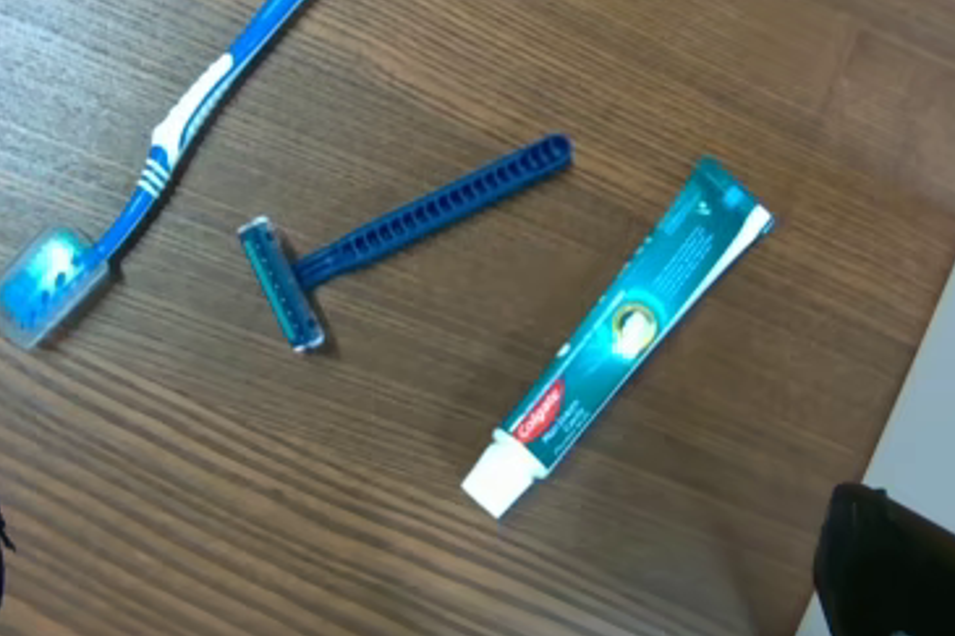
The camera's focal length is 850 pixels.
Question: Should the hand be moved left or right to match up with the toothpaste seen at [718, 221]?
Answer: right

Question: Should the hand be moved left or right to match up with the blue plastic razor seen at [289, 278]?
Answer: left

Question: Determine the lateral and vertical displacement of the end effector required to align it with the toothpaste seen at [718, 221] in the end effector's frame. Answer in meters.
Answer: 0.106 m right / 0.057 m down

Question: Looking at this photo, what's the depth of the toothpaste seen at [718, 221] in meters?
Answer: 0.295 m

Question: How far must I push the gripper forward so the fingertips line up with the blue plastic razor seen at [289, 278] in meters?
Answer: 0.162 m

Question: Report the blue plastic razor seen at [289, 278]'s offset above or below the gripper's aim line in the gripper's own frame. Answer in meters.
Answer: 0.061 m down

